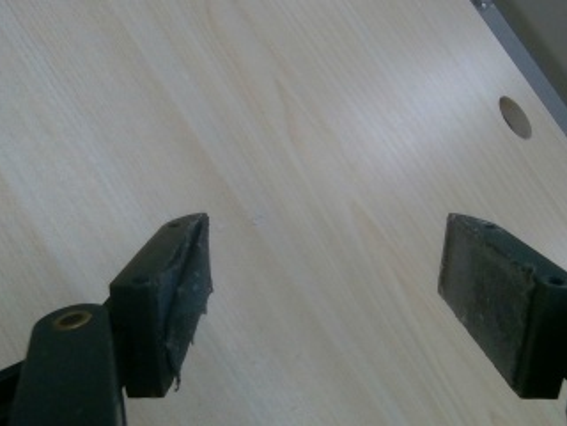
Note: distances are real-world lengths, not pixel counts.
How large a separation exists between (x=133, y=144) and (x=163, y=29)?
76mm

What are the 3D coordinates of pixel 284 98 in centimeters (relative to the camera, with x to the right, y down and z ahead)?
(0.1, -7.0, 23.6)

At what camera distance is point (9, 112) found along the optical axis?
0.517 ft

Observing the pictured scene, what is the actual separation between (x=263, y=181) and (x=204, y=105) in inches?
2.01

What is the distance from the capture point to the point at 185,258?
83mm

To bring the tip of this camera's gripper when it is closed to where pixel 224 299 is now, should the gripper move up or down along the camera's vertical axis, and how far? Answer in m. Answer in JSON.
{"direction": "down", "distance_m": 0.032}

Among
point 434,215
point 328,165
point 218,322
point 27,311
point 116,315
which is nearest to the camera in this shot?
point 116,315

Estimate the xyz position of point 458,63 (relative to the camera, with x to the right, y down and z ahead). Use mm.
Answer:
(169, -145, 368)

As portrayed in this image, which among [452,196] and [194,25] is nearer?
[194,25]

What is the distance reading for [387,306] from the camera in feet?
0.715

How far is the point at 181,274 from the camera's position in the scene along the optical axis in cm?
8.0

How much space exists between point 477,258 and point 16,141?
170 millimetres

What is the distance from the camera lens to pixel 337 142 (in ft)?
0.805

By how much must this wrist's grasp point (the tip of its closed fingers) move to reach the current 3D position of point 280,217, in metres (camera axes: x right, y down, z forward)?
(-0.012, -0.004, 0.092)

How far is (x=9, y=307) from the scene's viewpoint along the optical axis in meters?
0.135

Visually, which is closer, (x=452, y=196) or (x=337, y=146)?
(x=337, y=146)

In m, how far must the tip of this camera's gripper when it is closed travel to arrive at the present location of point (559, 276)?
0.059

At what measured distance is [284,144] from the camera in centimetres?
22.3

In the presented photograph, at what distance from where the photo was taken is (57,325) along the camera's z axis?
0.065 meters

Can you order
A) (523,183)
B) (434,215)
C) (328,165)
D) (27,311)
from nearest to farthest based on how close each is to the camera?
1. (27,311)
2. (328,165)
3. (434,215)
4. (523,183)

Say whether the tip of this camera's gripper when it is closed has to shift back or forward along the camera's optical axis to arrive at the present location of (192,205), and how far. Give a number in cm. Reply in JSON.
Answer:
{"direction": "forward", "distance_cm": 7.0}

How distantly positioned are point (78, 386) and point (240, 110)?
183mm

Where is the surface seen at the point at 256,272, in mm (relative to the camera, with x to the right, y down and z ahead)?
(-13, 28, 186)

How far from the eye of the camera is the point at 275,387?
17.0cm

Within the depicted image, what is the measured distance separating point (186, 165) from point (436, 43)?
29.3 centimetres

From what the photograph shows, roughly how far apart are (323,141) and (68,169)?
141 mm

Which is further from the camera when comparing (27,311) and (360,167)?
(360,167)
